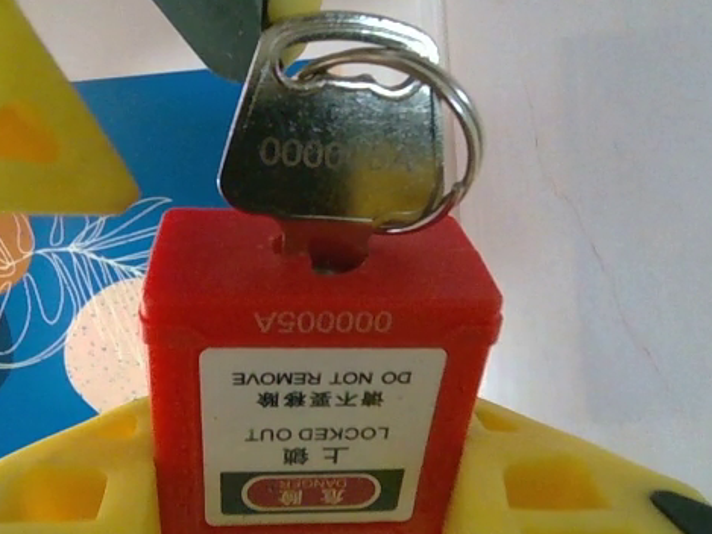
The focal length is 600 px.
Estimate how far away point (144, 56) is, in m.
0.634
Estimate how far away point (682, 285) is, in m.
0.242
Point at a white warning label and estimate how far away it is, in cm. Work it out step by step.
Pixel: (315, 434)
Edges: (204, 436), (427, 436)
Span in the image = 427 − 204 = 223 px
Real span ≈ 2.6 cm
Distance from the camera = focal length × real span / span in the image = 600 × 2.6 / 223 = 7.0 cm
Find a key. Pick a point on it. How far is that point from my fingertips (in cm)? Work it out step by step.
Where the fingertips would meet: at (306, 432), depth ≈ 9.4 cm
Key: at (334, 157), depth ≈ 6.3 cm
Forward = object depth − fingertip depth = 6.3 − 9.4 = -3.1 cm
Right of the fingertips ≈ 0.2 cm
Down from the fingertips ≈ -4.0 cm
Straight-line distance = √(forward² + right² + down²) = √((-3.1)² + 0.2² + (-4.0)²) = 5.1 cm
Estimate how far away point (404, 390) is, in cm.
6.7
